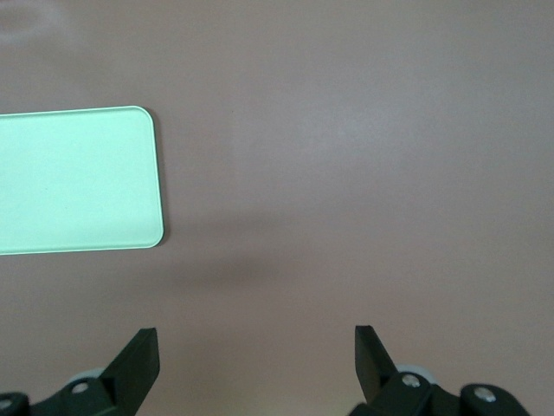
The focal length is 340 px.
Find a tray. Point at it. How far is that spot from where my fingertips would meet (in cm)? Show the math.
Where the fingertips would meet: at (257, 331), depth ≈ 16.4 cm
Tray: at (80, 184), depth ≈ 63.4 cm
Forward = object depth − fingertip depth = 63.4 − 16.4 = 47.0 cm
Right of the fingertips ≈ -36.9 cm
Down from the fingertips ≈ -10.8 cm
Total distance = √(forward² + right² + down²) = √(47.0² + (-36.9)² + (-10.8)²) = 60.7 cm
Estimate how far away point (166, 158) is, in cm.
62.4
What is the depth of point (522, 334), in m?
0.64
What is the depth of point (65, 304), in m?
0.67
